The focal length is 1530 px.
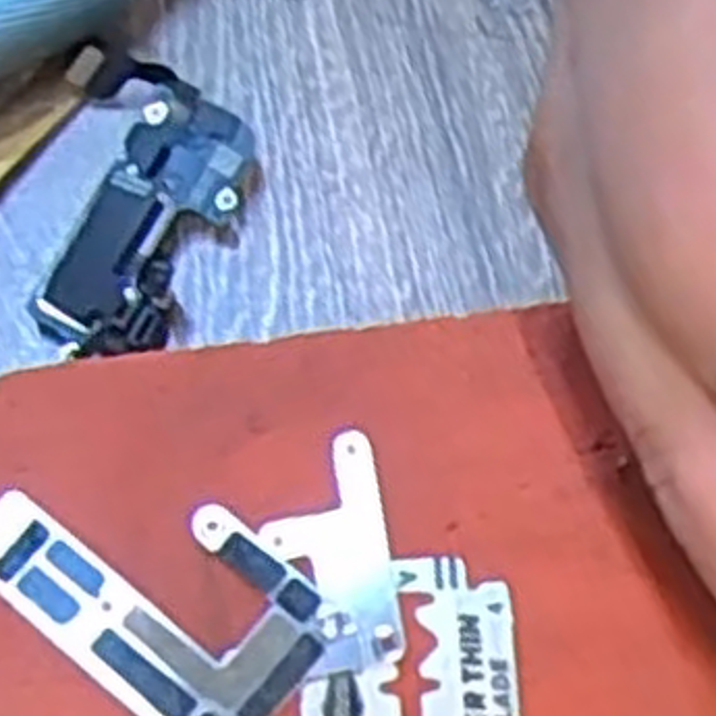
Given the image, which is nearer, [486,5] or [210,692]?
[210,692]

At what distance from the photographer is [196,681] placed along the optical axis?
0.155 metres

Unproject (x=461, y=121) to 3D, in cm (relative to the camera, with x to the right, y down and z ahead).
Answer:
(1.5, -3.5, 22.4)

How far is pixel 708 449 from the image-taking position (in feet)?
0.404

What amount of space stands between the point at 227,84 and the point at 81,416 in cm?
7.7

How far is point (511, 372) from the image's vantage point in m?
0.167

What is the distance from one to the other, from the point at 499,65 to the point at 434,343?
0.239 ft

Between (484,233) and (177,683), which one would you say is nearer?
(177,683)

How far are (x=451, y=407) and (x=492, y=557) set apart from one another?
0.017m

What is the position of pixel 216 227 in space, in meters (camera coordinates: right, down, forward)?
(-0.020, -0.018, 0.216)

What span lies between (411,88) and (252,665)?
0.332 feet

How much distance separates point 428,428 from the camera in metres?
0.164

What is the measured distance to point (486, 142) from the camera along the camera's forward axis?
8.75 inches

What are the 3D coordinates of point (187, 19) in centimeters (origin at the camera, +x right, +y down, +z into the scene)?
(-2.5, -5.0, 23.0)

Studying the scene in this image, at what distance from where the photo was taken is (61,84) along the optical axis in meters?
0.224

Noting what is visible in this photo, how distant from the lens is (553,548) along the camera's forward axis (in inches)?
6.30

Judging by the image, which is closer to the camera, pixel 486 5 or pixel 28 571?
pixel 28 571

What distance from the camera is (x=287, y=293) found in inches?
8.44

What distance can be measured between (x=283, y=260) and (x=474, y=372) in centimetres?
5.7

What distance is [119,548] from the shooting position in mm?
160
